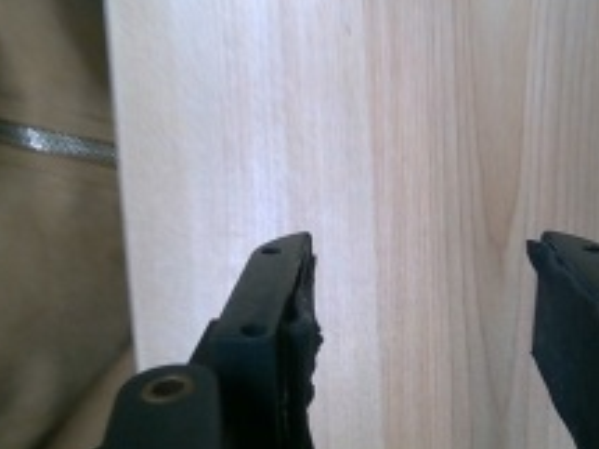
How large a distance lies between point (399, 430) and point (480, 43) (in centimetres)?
12.5

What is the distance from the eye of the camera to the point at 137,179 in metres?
0.205

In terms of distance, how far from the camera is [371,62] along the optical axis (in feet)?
0.611

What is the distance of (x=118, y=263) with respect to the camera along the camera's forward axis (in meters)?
0.221

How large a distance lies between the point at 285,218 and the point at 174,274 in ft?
0.137

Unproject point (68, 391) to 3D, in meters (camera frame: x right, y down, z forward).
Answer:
(-0.085, 0.062, 0.235)

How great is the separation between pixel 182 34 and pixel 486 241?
0.380ft

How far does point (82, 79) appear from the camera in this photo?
0.692ft

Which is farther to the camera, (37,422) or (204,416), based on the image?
(37,422)

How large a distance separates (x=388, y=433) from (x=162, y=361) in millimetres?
79

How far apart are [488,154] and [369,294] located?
0.057 metres

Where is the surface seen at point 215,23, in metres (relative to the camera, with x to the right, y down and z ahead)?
(-0.026, -0.063, 0.196)

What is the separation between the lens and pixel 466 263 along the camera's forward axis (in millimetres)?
184

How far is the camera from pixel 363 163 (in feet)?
0.620

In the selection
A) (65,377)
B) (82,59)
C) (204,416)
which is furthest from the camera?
(65,377)

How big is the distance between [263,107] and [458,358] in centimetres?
10.0

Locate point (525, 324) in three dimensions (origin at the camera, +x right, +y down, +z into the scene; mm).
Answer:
(71, 31, 182)

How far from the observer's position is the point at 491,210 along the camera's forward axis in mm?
182

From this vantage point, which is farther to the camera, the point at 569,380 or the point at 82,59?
the point at 82,59

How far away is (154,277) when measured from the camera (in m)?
0.207

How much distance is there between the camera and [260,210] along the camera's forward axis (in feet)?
0.647

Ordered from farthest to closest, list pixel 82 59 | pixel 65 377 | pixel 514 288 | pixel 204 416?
pixel 65 377 > pixel 82 59 > pixel 514 288 > pixel 204 416

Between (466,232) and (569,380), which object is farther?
(466,232)
